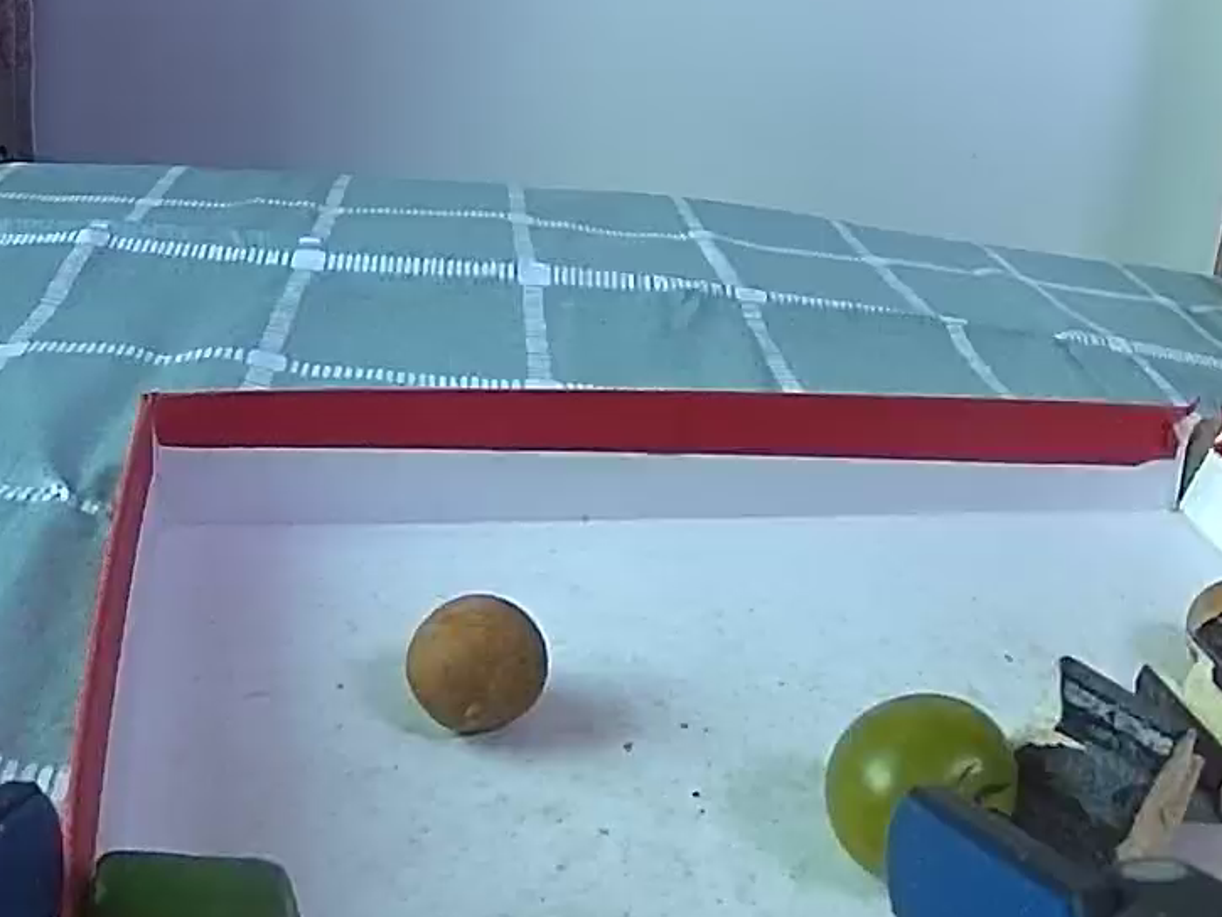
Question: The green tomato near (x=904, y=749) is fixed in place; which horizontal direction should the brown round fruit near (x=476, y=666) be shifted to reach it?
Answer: right

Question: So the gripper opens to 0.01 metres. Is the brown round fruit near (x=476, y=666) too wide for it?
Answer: Yes.

